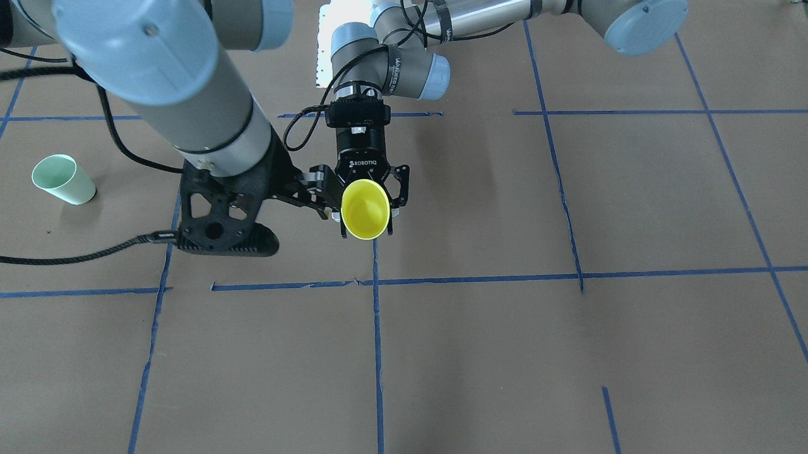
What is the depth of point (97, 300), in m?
0.80
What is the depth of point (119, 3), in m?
0.24
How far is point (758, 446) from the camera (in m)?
0.75
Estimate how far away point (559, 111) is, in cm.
102.2
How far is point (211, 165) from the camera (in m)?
0.34
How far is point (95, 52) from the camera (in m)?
0.23
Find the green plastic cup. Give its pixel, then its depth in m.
(59, 174), 0.853 m
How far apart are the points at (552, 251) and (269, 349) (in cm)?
57.2
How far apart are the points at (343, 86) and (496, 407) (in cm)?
58.7
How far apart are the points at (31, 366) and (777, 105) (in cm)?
167.5
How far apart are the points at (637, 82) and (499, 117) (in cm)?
37.4
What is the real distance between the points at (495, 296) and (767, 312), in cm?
53.1
